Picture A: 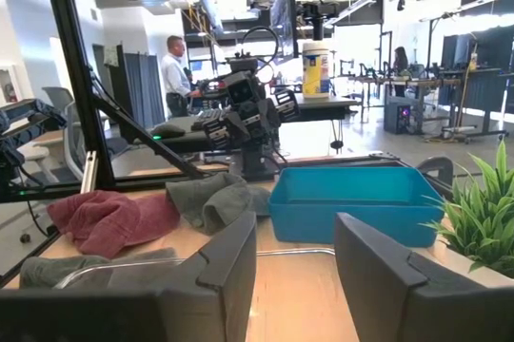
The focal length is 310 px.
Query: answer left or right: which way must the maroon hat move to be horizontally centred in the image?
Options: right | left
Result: right
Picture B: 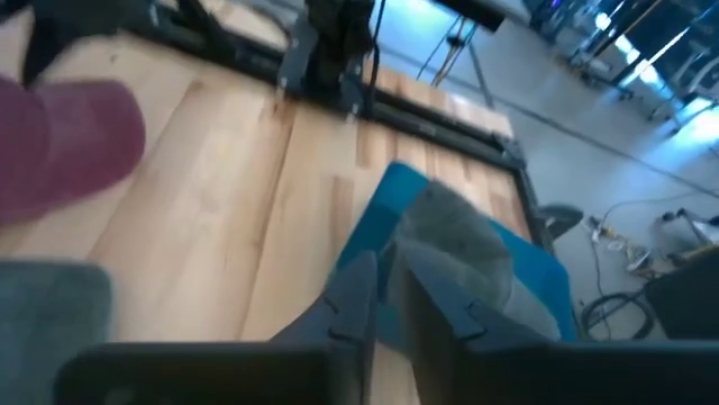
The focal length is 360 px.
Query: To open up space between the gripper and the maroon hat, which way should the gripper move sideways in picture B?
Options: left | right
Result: right
